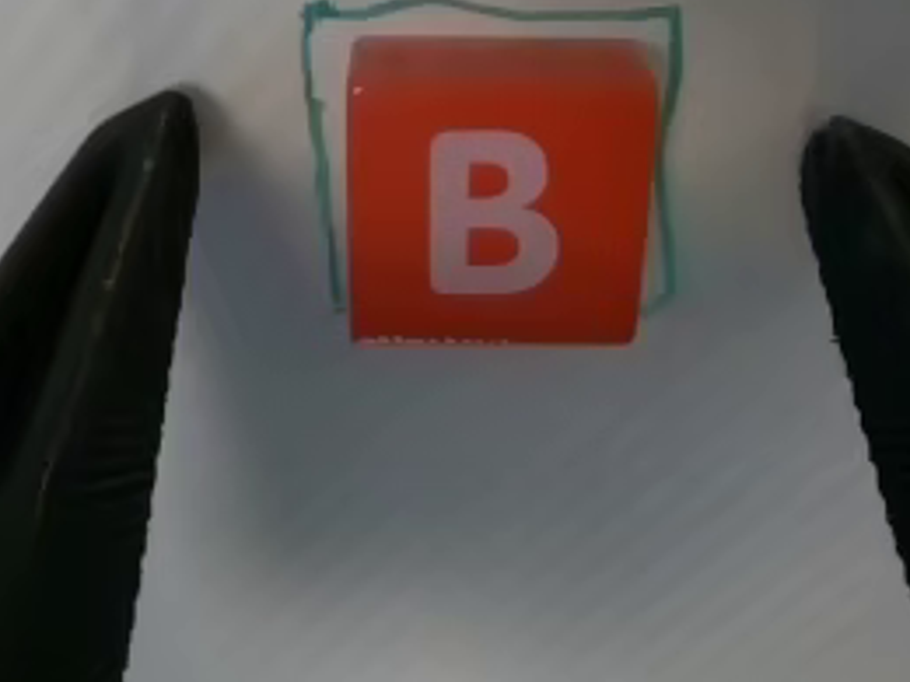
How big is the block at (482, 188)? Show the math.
Real size ≈ 3.0 cm
Edge pixels: (348, 188), (652, 188)
Apparent size = 652 − 348 = 304 px
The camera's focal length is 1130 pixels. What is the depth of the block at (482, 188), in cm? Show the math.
Depth = focal length × real size ÷ apparent size = 1130 × 3.0 ÷ 304 = 11.2 cm
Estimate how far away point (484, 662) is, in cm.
15.3
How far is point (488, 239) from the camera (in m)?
0.11
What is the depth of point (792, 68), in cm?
12.0
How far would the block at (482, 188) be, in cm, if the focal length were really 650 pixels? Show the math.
Depth = focal length × real size ÷ apparent size = 650 × 3.0 ÷ 304 = 6.4 cm
